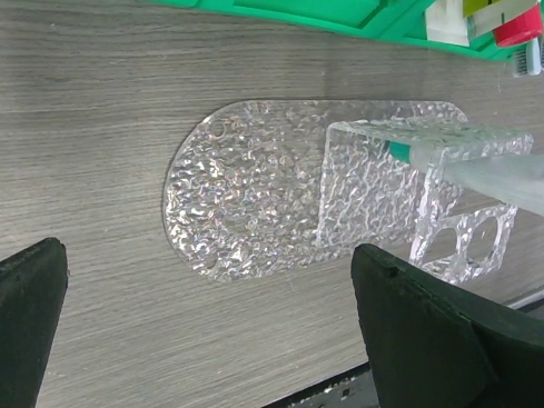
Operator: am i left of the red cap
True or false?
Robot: True
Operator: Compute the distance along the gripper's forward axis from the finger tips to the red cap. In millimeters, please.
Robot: 179mm
